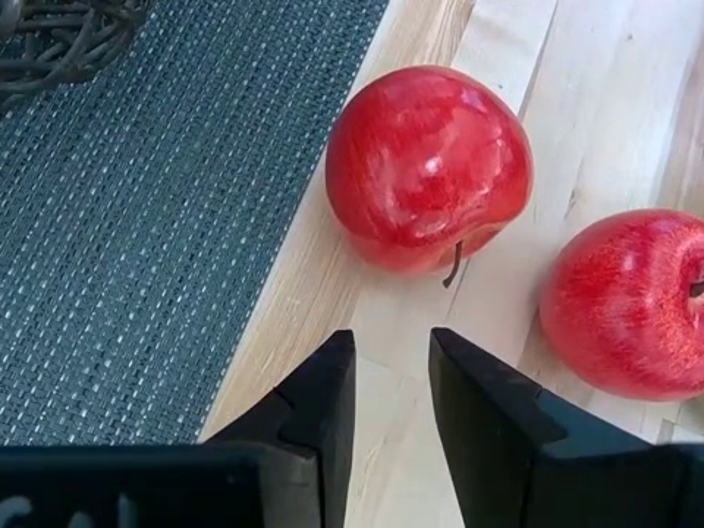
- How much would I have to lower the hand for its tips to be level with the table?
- ~10.9 centimetres
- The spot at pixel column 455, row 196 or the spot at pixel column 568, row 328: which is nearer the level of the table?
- the spot at pixel column 568, row 328
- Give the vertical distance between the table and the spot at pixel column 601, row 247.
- ~5.1 centimetres
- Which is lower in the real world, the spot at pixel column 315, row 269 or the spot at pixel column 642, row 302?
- the spot at pixel column 315, row 269
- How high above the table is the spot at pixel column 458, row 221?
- ~6.1 centimetres
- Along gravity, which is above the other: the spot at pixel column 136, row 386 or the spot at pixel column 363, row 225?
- the spot at pixel column 363, row 225
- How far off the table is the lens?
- ~21.5 centimetres
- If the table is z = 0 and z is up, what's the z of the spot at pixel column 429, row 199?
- ~6.3 centimetres
